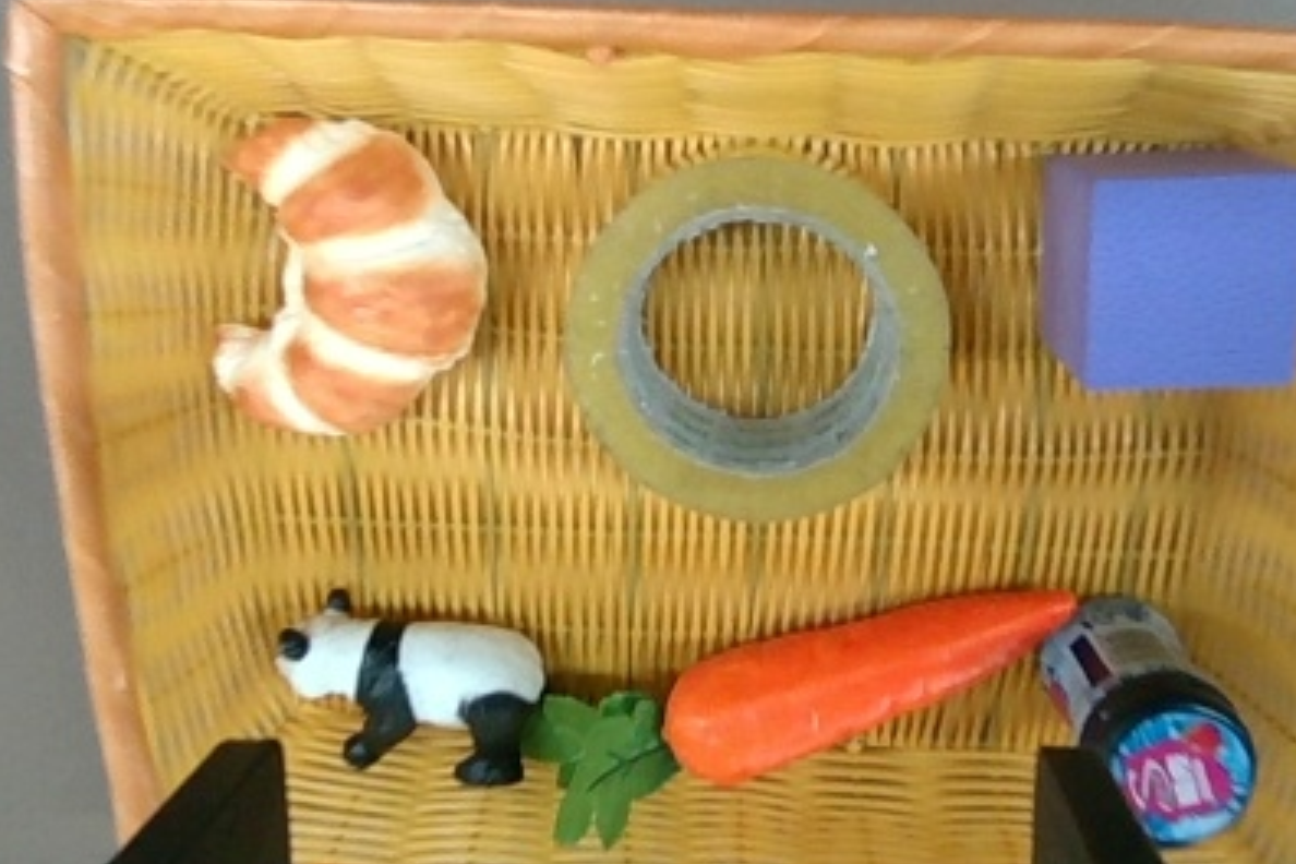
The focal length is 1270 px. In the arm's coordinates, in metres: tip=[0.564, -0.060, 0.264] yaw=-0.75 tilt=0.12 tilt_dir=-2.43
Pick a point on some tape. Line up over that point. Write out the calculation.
Tape: at (741, 466)
Spot straight below the gripper: (719, 368)
Gap right in the image ~ 0.007 m
Gap up in the image ~ -0.021 m
Image right, in the arm's axes = (cos(yaw), sin(yaw)) = (cos(-0.75), sin(-0.75)) = (0.732, -0.682)
Image up, in the arm's axes = (-sin(yaw), cos(yaw)) = (0.682, 0.732)
Move = gap right * image right + gap up * image up = 0.007 * (0.732, -0.682) + (-0.021) * (0.682, 0.732) = (-0.009, -0.020) m
New position = tip + move = (0.564, -0.060) + (-0.009, -0.020) = (0.555, -0.080) m
Distance to move = sqrt((-0.009)**2 + (-0.020)**2) = 0.022 m
Lined up already (within 0.02 m)? 0.022 >= 0.02, so no
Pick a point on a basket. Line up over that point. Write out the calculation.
Basket: at (1258, 508)
Spot straight below the gripper: (719, 368)
Gap right in the image ~ 0.176 m
Gap up in the image ~ -0.047 m
Image right, in the arm's axes = (cos(yaw), sin(yaw)) = (cos(-0.75), sin(-0.75)) = (0.732, -0.682)
Image up, in the arm's axes = (-sin(yaw), cos(yaw)) = (0.682, 0.732)
Move = gap right * image right + gap up * image up = 0.176 * (0.732, -0.682) + (-0.047) * (0.682, 0.732) = (0.097, -0.154) m
New position = tip + move = (0.564, -0.060) + (0.097, -0.154) = (0.661, -0.214) m
Distance to move = sqrt(0.097**2 + (-0.154)**2) = 0.182 m
Lined up already (within 0.02 m)? 0.182 >= 0.02, so no
